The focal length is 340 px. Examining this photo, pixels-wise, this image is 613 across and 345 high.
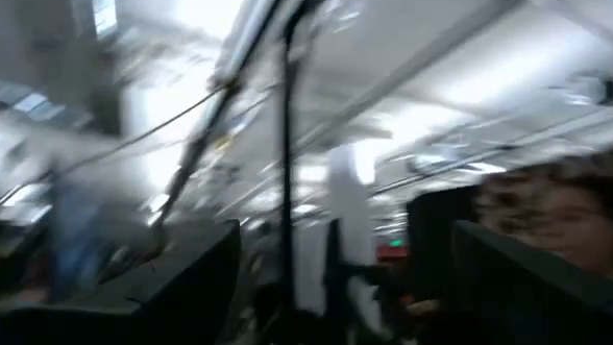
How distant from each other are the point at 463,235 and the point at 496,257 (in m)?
0.02

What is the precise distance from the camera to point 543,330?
0.07 m

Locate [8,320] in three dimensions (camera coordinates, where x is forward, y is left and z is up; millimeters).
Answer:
(36, 31, -16)

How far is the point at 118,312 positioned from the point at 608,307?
8.1cm

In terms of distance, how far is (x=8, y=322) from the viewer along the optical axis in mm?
36

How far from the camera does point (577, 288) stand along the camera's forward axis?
0.06 meters

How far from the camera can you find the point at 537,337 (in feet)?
0.23

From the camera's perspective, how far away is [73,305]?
5.2 centimetres

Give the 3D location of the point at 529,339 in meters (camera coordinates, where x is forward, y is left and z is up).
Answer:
(0.072, -0.049, -0.037)

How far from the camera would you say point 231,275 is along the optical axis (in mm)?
98

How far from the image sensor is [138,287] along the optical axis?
0.06 meters

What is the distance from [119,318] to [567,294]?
0.08 metres

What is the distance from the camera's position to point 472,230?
0.09 meters

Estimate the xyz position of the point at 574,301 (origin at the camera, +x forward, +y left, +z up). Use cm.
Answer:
(5.9, -4.9, -2.4)

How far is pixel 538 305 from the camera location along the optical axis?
0.225 feet
